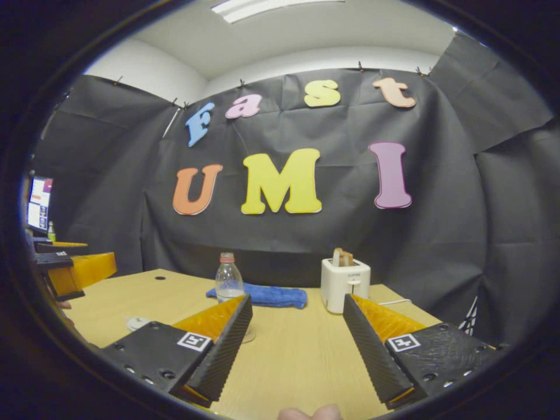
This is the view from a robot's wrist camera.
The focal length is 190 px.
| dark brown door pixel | can't see any dark brown door |
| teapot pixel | no teapot in this image |
| which nearer the spot at pixel <308, 235> vs the spot at pixel <365, 297> | the spot at pixel <365, 297> |
| bottle pixel | <228, 277> |
| the spot at pixel <315, 214> observed depth | 70 cm |
